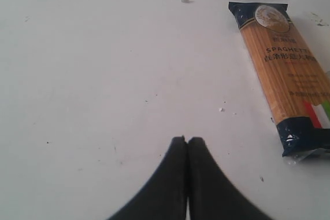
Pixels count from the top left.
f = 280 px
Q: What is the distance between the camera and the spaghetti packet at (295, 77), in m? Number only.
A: 0.358
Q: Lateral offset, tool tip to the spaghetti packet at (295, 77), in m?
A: right by 0.138
